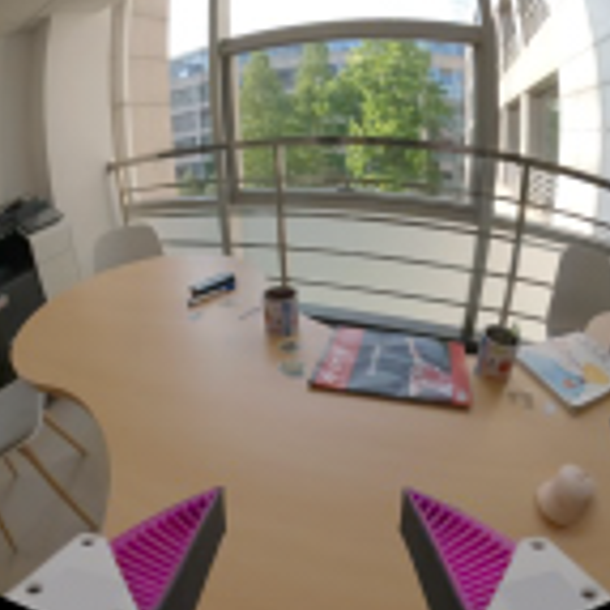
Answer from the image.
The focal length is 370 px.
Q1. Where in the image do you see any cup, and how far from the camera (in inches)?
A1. [279, 313], 30.4 in

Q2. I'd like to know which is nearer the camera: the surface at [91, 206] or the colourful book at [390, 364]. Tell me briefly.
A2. The colourful book at [390, 364] sits closer.

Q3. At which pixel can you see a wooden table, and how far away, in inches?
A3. [305, 458], 19.2 in

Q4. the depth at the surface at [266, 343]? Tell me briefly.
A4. Approximately 30.3 in.

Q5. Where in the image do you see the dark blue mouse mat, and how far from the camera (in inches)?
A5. I'd need a view that shows the dark blue mouse mat, and this one doesn't.

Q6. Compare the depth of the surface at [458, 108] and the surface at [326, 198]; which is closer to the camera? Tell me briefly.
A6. The surface at [458, 108] sits closer.

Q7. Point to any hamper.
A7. The camera can't see the hamper from here.

